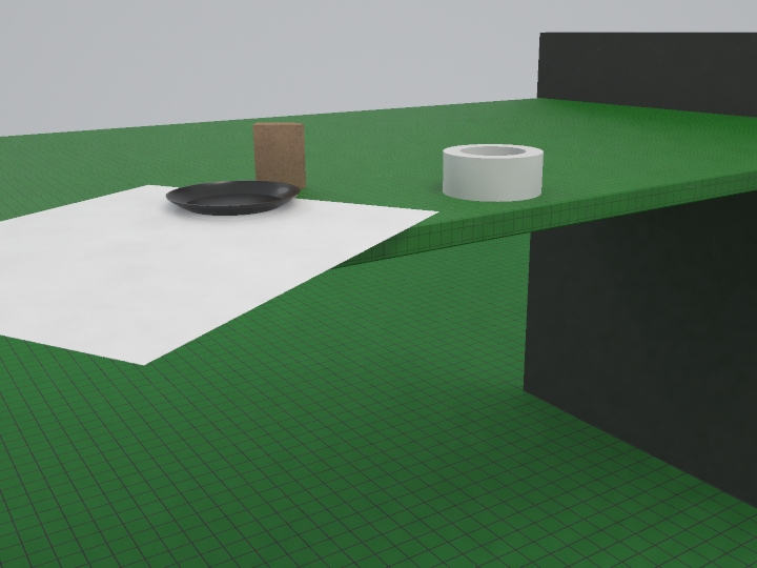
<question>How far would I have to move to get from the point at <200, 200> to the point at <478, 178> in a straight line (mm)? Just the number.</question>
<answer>311</answer>
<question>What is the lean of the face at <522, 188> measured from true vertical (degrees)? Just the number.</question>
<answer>0</answer>
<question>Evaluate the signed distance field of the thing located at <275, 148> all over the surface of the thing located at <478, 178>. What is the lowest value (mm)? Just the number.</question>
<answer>167</answer>
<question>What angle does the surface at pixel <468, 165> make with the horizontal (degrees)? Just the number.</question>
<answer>90</answer>
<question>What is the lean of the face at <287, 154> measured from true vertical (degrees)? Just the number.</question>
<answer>0</answer>
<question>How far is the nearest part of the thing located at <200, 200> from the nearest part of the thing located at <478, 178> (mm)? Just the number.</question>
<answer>169</answer>
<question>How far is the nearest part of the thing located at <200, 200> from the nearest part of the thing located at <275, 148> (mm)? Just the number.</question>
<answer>27</answer>
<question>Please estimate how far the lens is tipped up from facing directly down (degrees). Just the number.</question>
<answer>73</answer>
